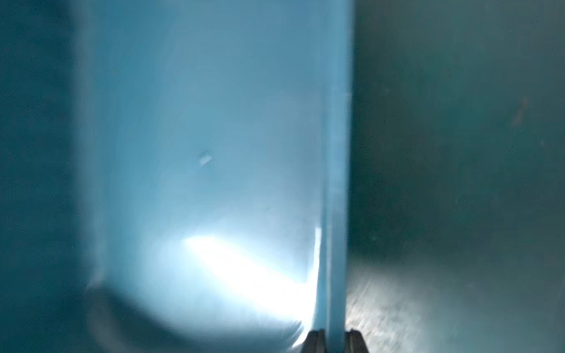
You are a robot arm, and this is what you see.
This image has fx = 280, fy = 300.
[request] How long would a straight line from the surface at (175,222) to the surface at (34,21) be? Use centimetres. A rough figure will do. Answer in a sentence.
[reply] Taking depth into account, the surface at (175,222) and the surface at (34,21) are 12 centimetres apart.
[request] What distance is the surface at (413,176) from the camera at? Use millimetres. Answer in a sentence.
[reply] Measured from the camera, the surface at (413,176) is 135 millimetres away.
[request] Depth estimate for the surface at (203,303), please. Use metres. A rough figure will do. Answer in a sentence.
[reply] The distance from the camera to the surface at (203,303) is 0.16 metres.
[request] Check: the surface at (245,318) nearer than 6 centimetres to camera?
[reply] No
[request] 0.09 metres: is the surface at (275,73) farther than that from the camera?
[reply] Yes
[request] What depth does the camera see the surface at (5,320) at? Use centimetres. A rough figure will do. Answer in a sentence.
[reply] Relative to the camera, the surface at (5,320) sits at a depth of 15 centimetres.
